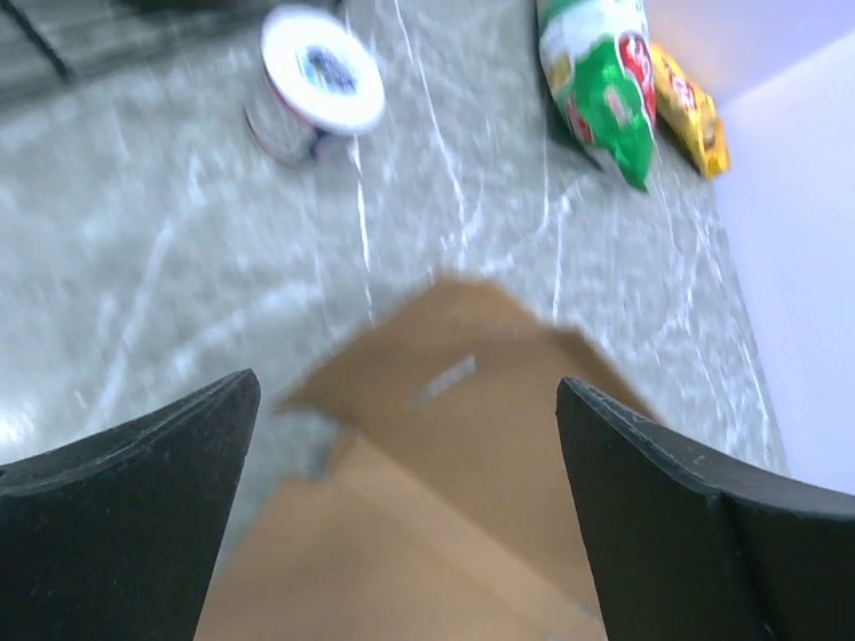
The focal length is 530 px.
**Operator check: the green chip bag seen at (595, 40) left or right of TCP?**
right

**Exercise: find the lateral displacement from the fingertips to the paper box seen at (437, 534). Measure in inches.**
right by 0.5 inches

**Would the gripper still be short of the green chip bag after advancing 40 inches in the direction it points? (yes/no)**
no

**Is the gripper going to be short of the paper box even after moving 1.5 inches in the direction it points? (yes/no)**
no

